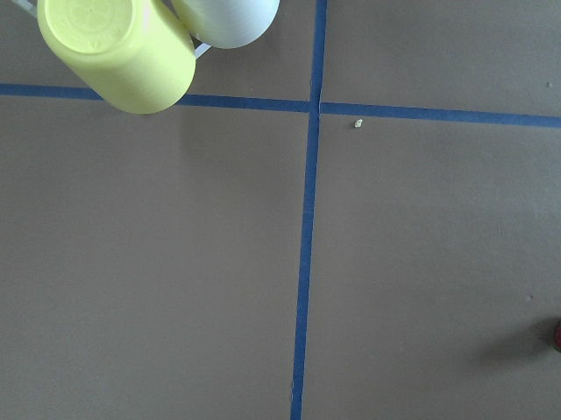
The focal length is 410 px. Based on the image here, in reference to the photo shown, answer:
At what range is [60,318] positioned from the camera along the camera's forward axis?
36.9 cm

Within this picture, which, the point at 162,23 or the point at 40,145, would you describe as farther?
the point at 40,145

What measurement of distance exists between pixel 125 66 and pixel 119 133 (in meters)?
0.16

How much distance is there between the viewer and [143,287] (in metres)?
0.37

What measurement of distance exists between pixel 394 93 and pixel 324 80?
0.203 feet

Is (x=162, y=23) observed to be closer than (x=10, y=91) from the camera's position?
Yes

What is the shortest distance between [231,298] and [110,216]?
13.1cm

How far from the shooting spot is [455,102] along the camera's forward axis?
359 mm

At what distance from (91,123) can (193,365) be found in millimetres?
235

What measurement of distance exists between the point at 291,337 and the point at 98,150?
0.787 ft

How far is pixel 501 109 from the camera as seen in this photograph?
0.36 metres

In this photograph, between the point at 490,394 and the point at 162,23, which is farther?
the point at 490,394

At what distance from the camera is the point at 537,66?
0.36 metres

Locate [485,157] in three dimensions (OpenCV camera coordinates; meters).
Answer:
(0.181, -0.048, 0.362)

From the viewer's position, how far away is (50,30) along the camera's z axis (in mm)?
200

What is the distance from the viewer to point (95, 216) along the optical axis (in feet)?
1.19

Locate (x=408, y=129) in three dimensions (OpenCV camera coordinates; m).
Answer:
(0.112, -0.073, 0.360)

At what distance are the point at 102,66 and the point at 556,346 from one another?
41.6cm

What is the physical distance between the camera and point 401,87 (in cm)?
35.8

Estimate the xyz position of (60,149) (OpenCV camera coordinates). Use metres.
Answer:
(-0.196, -0.056, 0.361)

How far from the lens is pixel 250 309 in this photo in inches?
14.51
